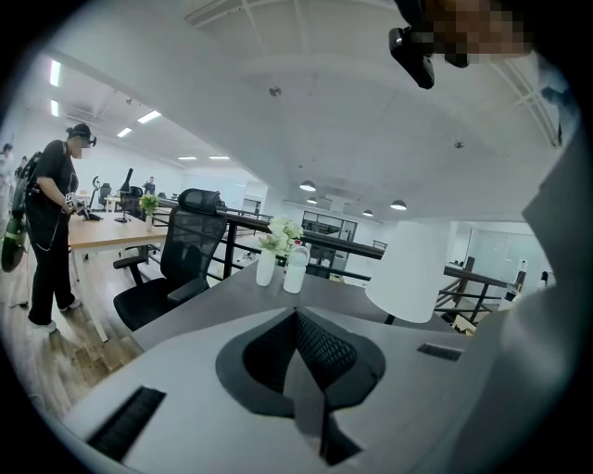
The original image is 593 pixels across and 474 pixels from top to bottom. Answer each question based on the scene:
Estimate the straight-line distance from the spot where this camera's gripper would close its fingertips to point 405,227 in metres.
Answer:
0.247

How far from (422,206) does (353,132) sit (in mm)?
4092

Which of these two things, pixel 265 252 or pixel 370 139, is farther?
pixel 370 139

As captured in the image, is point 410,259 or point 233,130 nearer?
point 410,259

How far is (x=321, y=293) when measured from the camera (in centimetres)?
66.9

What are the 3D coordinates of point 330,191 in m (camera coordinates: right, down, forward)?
(1.604, -2.173, 6.322)

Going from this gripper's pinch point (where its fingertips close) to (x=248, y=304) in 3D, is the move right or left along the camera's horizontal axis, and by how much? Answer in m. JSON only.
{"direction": "left", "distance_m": 0.178}

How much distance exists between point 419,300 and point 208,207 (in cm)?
104.8

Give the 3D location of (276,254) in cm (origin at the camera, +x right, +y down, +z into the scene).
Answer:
(-8.5, 7.4, 59.2)

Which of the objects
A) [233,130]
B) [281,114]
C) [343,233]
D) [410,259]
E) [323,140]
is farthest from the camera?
[343,233]

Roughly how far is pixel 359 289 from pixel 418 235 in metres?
0.703

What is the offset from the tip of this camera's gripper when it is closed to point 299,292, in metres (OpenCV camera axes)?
(0.008, 0.207, 0.523)

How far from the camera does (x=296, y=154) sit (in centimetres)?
407.8

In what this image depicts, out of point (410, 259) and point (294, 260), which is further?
point (294, 260)

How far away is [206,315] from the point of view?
0.340 metres

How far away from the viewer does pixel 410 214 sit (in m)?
5.093

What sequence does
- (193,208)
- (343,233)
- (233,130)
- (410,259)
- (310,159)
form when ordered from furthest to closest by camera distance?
(343,233)
(310,159)
(233,130)
(193,208)
(410,259)

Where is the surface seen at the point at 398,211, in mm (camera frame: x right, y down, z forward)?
(4864, -1214, 5718)

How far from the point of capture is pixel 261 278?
0.604 metres

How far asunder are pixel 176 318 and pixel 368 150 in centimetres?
437.5

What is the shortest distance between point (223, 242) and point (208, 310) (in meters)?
0.800

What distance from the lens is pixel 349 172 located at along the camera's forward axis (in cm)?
441.4

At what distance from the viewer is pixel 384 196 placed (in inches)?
203.14

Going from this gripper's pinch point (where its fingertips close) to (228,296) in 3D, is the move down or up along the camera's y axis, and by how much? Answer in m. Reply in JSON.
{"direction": "down", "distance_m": 0.168}

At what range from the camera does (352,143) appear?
301.8cm

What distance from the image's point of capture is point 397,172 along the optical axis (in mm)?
3466

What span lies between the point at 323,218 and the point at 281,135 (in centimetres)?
495.6
